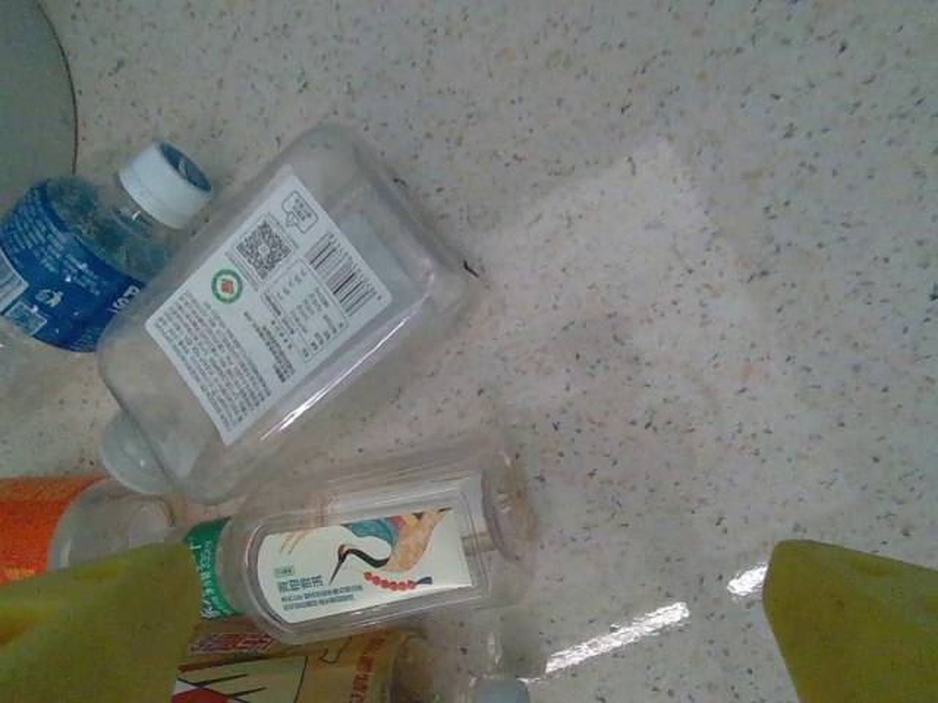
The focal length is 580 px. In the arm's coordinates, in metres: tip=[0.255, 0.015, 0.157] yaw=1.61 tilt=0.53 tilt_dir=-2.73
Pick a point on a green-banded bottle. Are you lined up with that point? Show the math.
Green-banded bottle: at (368, 563)
Going straight down, the gripper lands at: (553, 452)
Offset right in the image ≈ -0.056 m
Offset up in the image ≈ -0.030 m
Image right, in the arm's axes = (cos(yaw), sin(yaw)) = (cos(1.61), sin(1.61)) = (-0.039, 0.999)
Image up, in the arm's axes = (-sin(yaw), cos(yaw)) = (-0.999, -0.039)
Move = offset right × image right + offset up × image up = -0.056 × (-0.039, 0.999) + (-0.030) × (-0.999, -0.039) = (0.032, -0.055) m
Goal = tip + move = (0.255, 0.015) + (0.032, -0.055) = (0.287, -0.040) m
Distance to move = √(0.032² + (-0.055)²) = 0.064 m
Lined up (within 0.02 m)? 0.064 ≥ 0.02, so no
